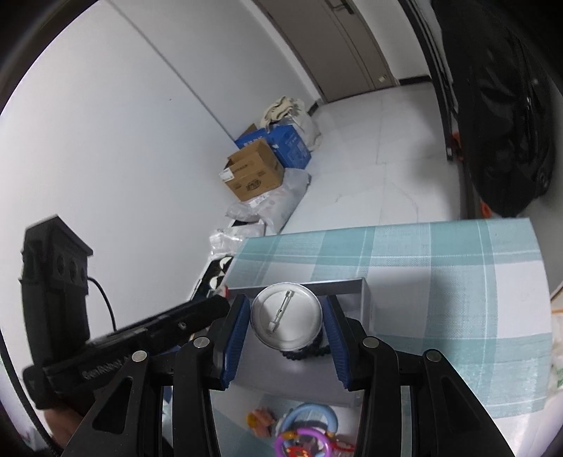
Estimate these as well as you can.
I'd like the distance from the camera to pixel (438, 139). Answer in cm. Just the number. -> 84.9
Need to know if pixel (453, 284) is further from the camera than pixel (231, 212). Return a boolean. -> false
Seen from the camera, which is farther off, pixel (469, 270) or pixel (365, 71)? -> pixel (365, 71)
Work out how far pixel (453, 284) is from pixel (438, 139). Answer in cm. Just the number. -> 112.3
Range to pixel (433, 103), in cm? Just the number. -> 106.4
